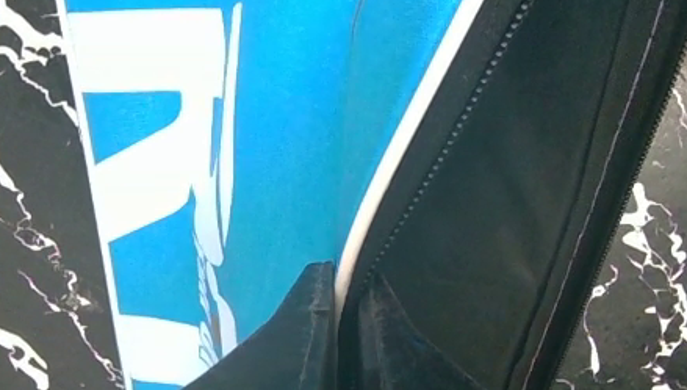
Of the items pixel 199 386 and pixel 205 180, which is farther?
pixel 205 180

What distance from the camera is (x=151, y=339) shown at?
1.003 ft

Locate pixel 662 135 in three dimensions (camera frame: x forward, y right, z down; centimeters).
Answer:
(27.7, 13.2, -2.4)

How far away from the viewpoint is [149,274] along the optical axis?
0.30 metres

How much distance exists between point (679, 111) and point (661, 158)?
0.02m

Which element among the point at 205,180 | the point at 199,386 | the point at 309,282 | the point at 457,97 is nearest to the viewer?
the point at 199,386

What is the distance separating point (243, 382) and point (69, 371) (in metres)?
0.26

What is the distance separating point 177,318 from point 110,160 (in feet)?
0.25

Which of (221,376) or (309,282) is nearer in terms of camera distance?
(221,376)

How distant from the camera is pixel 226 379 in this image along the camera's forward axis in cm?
8.6

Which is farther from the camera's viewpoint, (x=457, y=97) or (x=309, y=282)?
(x=309, y=282)

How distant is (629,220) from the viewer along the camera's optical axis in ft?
0.93

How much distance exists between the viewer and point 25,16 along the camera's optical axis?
27.9 cm

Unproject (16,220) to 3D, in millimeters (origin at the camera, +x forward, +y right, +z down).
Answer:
(298, -143, 11)

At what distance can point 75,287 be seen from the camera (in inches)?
11.96

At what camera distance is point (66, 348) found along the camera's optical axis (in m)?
0.31

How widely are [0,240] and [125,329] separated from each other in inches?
2.65

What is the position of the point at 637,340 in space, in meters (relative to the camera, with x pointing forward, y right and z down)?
(0.297, 0.131, 0.065)

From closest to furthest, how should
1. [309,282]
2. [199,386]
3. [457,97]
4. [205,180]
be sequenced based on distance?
[199,386]
[457,97]
[309,282]
[205,180]

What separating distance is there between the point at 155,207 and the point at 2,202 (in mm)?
68

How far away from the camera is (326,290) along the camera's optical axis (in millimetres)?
127

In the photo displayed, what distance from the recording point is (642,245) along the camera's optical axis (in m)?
0.29
